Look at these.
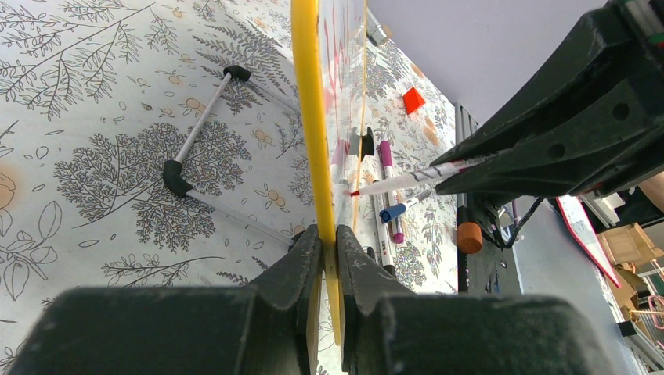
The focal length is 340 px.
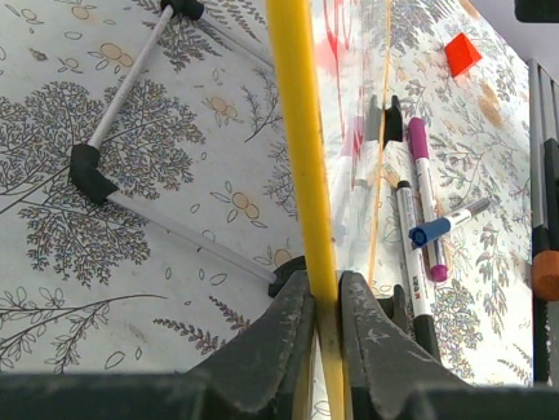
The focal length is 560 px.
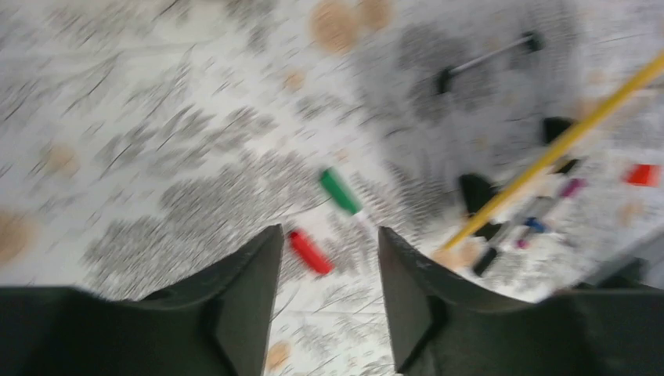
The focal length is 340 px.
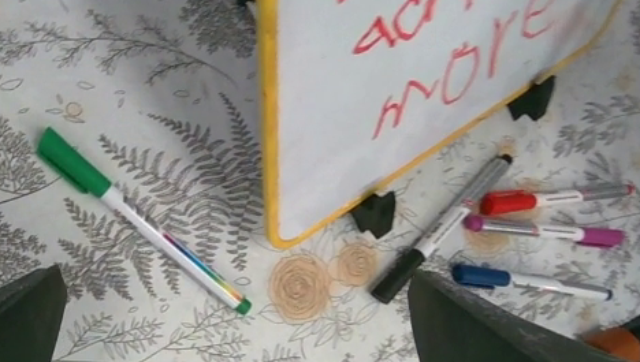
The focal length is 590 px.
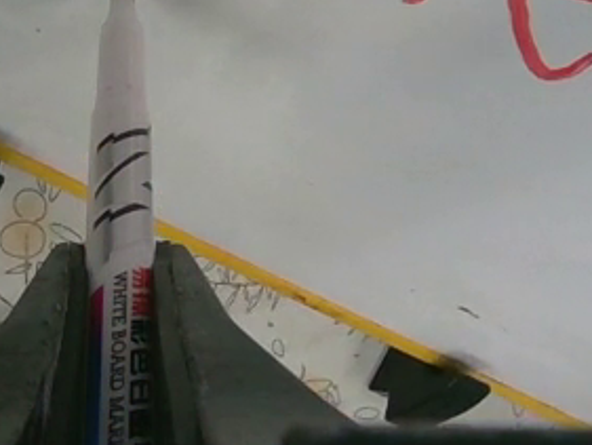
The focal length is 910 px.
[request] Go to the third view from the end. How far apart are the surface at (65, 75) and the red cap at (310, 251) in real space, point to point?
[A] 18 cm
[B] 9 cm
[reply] [A]
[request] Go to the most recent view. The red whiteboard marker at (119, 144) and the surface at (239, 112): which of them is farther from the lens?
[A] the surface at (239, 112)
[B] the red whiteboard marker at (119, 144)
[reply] [A]
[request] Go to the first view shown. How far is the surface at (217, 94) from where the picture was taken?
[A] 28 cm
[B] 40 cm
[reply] [A]
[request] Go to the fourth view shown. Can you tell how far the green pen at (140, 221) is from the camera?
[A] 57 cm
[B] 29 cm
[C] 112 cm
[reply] [B]
